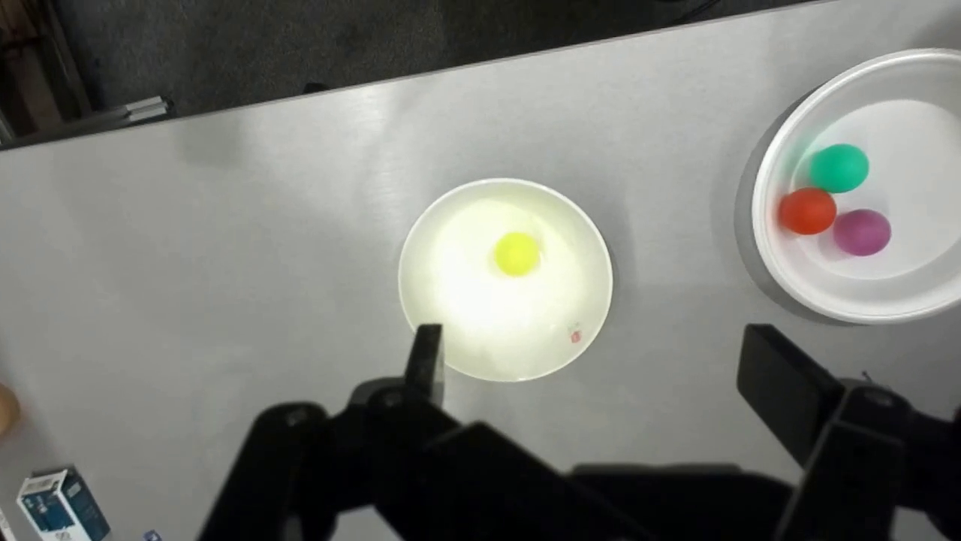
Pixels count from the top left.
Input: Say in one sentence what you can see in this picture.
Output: A grey table holds two round white dishes with small colourful balls in them, with dark gripper fingers in the foreground.
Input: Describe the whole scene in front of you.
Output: I'm looking down at a grey tabletop with a white bowl holding a yellow ball near the middle, and a larger white dish on the right holding green, red and purple balls. My black gripper fingers reach in from the bottom, and a small blue and white box sits in the lower left corner. Beyond the far edge of the table is a dark floor.
Input: distance the yellow ball seen at (517, 254) and the item seen at (920, 173)
Output: ~344 mm
Input: From this photo, how wide is the yellow ball seen at (517, 254)?
Output: ~41 mm
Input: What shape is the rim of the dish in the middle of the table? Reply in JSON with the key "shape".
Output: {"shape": "round"}
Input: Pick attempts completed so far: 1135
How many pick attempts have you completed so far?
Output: 1135 pick attempts
